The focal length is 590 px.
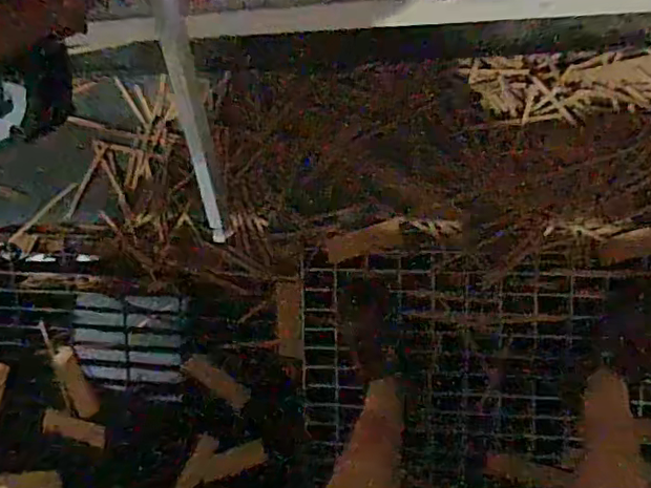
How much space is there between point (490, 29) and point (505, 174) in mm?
225

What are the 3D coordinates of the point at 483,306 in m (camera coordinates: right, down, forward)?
(0.265, 0.106, 0.978)

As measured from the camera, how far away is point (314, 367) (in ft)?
3.488

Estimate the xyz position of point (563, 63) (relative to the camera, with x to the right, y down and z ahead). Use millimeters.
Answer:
(369, -280, 894)

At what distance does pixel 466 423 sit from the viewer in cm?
98.1

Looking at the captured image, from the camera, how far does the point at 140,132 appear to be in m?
1.065

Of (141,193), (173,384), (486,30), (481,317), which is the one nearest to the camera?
(486,30)

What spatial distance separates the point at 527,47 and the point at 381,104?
243 millimetres

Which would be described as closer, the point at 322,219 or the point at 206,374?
the point at 322,219

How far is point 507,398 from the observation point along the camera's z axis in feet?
3.153

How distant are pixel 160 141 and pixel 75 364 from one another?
0.495 metres

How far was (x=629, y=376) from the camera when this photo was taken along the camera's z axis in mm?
899

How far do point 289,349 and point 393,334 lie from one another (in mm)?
191

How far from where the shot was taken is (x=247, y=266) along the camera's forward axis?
106.5cm

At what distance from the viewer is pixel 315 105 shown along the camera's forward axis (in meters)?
0.979

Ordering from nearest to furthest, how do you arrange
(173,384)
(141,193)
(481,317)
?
(481,317)
(141,193)
(173,384)

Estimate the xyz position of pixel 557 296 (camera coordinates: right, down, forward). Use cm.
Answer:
(37.2, 8.4, 92.8)

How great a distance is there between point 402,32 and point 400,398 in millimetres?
608

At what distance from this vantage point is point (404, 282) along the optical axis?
40.02 inches

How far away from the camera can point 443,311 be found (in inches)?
39.38

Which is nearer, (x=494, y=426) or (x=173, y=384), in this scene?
(x=494, y=426)

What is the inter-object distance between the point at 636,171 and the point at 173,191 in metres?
0.778

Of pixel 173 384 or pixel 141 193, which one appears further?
pixel 173 384
